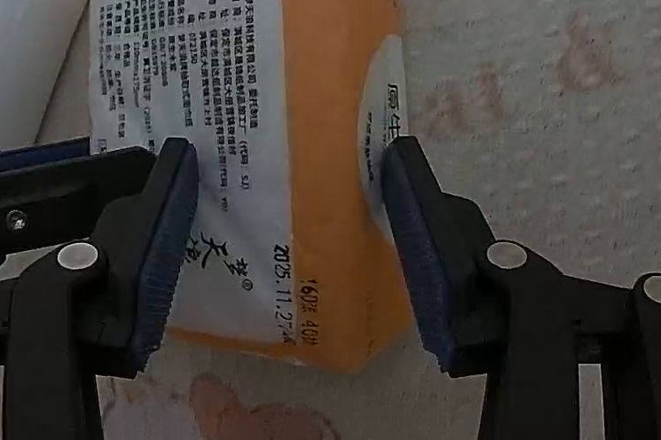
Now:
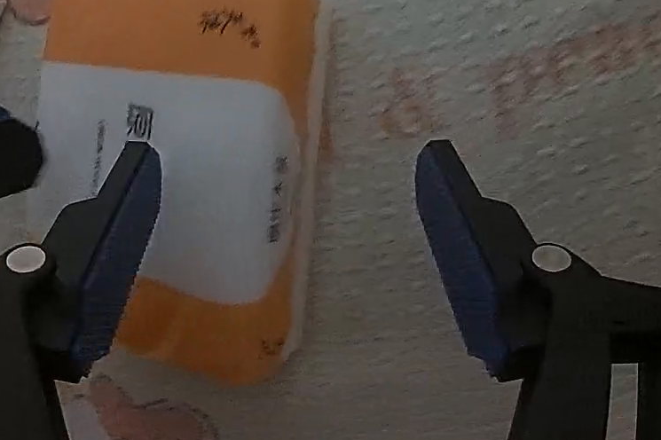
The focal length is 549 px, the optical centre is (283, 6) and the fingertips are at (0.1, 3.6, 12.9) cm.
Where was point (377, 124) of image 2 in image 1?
[552, 77]
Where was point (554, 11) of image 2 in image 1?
out of view
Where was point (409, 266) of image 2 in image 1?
[581, 242]
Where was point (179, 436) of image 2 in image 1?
out of view
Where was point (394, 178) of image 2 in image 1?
[569, 140]
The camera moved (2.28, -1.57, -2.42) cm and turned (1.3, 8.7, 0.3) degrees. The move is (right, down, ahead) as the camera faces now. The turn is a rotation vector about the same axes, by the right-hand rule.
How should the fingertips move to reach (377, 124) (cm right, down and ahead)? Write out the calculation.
In image 1: (552, 77)
Lens distortion: too large to triangulate
Depth by eye ≈ 17.2 cm
Right of the camera = (x − centre x) × depth ÷ focal length = (377 − 283) × 17.2 ÷ 549 = 2.9 cm
Down from the camera = (y − centre y) × depth ÷ focal length = (124 − 6) × 17.2 ÷ 549 = 3.7 cm
From the fingertips = (right, down, depth) − fingertips = (2.9, 3.7, 17.2) − (0.1, 3.6, 12.9) = (2.8, 0.1, 4.3) cm
Would closing now pinch that exact spot? no
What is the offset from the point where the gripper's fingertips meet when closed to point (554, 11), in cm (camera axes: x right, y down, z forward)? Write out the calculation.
In image 1: out of view, so can't triangulate
Depth by eye ≈ 15.9 cm
Right of the camera ≈ 8.6 cm
Down from the camera ≈ 0.2 cm
From the fingertips = (right, down, depth) − fingertips = (8.6, 0.2, 15.9) − (0.1, 3.6, 12.9) = (8.5, -3.4, 3.0) cm
Would closing now pinch that exact spot? no
